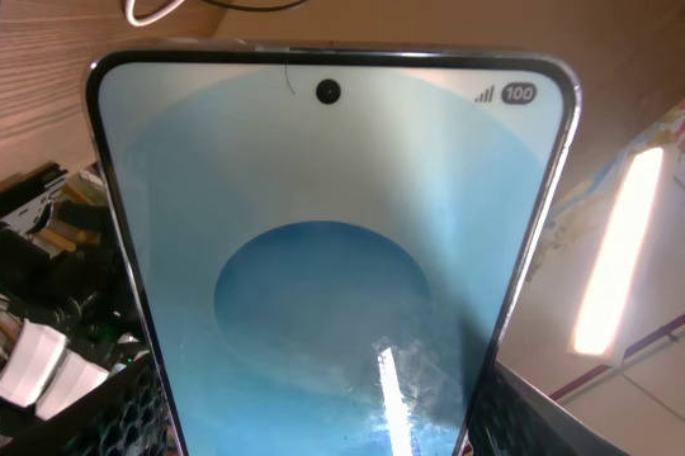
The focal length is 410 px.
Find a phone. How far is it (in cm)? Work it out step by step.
Pixel: (332, 175)
Opposite edges: (123, 251), (530, 251)
Size in pixels = 530 - 123 = 407 px
Actual size ~ 7.1 cm
Depth = focal length * actual size / size in pixels = 410 * 7.1 / 407 = 7.2 cm
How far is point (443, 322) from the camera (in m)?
0.078
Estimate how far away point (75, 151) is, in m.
0.580
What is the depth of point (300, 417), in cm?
9.1
